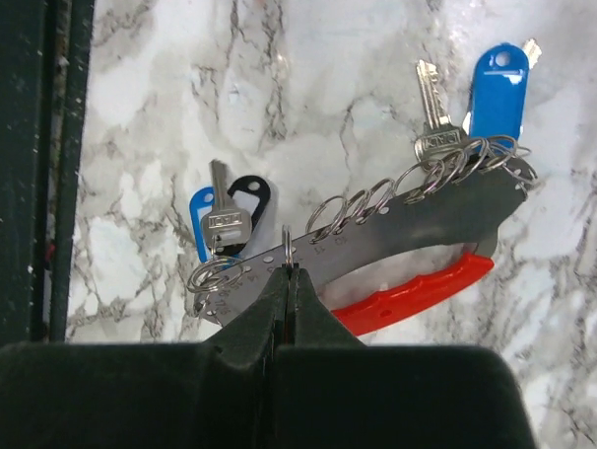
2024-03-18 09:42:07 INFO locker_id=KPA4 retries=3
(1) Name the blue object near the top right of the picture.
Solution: A key tag
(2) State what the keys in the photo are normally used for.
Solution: Opening locks
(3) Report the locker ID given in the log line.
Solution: The locker ID is KPA4.
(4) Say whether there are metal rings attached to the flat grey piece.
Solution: Yes, several metal rings are attached to it.
(5) How far away does the silver key seen at <433, 114> sit from the point where this was shot? (Unit: cm) Round it.
Solution: 19 cm.
(6) Please compare pixel <579, 407> and the blue-tagged key seen at <500, 80> and say which is nearer to the camera.
Solution: The blue-tagged key seen at <500, 80>.
